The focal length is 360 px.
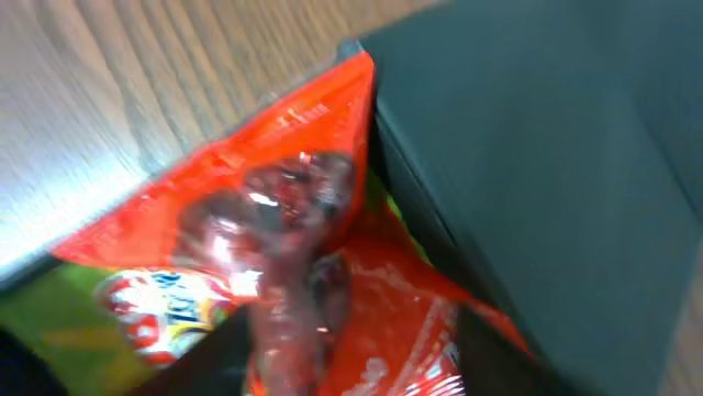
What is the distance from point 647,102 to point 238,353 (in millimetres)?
263

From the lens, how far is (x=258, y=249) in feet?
0.30

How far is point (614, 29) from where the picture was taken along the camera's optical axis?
213 mm

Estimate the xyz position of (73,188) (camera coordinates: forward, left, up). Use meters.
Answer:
(0.181, 0.141, 0.004)

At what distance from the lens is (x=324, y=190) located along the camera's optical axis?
99mm

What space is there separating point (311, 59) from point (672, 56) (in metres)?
0.22

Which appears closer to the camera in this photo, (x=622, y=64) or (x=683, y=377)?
(x=622, y=64)

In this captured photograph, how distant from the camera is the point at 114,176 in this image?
18.4 centimetres

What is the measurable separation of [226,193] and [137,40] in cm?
14.1

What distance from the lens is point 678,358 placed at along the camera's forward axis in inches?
9.10

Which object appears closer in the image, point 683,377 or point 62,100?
point 62,100

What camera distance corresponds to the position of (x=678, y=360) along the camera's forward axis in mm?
231

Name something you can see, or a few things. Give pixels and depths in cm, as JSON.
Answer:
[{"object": "red packet", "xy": [276, 221], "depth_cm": 9.3}]

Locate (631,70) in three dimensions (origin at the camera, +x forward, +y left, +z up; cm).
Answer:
(21.2, -17.0, 7.6)

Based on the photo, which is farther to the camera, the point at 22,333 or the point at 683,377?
the point at 683,377

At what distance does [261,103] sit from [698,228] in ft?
0.92

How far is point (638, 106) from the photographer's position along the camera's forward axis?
0.21 m

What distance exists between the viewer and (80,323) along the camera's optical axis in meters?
0.16
